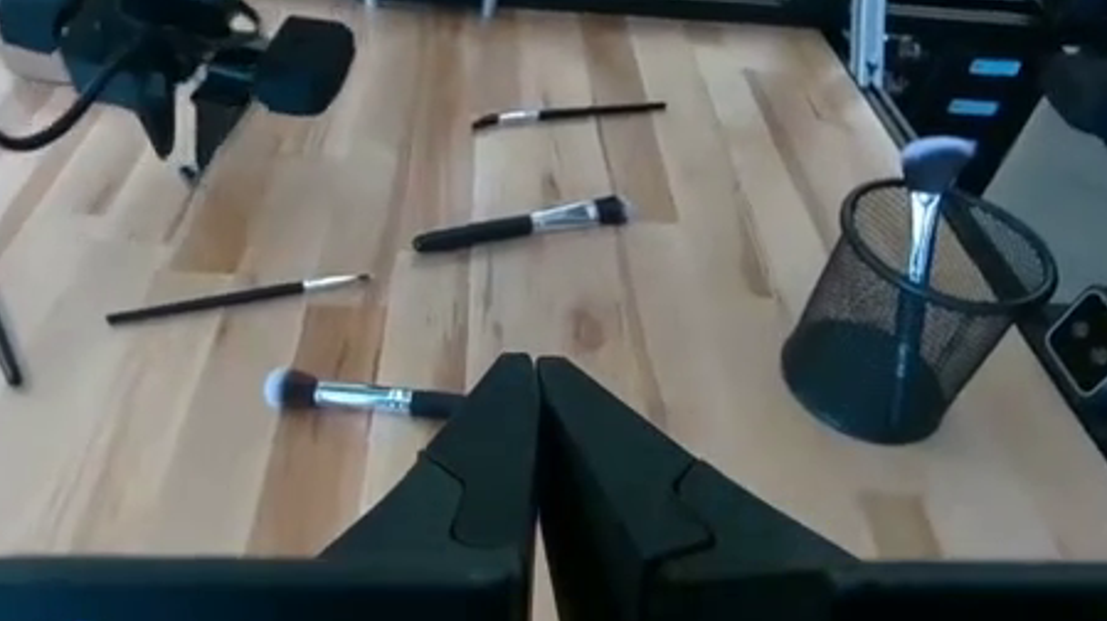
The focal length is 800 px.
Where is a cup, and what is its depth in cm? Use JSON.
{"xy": [903, 314], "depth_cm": 34.2}
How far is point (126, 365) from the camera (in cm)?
39.7
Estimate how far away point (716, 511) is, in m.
0.065
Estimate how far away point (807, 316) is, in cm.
40.1
